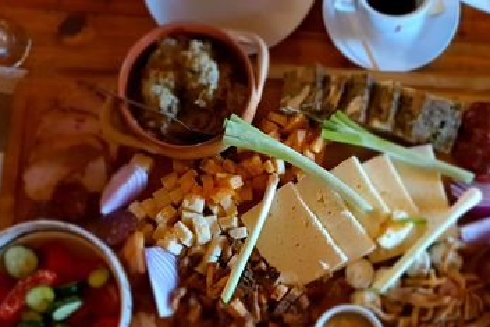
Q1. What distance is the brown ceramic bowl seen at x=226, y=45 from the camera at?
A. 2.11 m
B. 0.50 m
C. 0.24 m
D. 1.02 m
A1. D

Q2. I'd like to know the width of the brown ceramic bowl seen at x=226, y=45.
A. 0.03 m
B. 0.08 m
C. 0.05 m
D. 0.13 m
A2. D

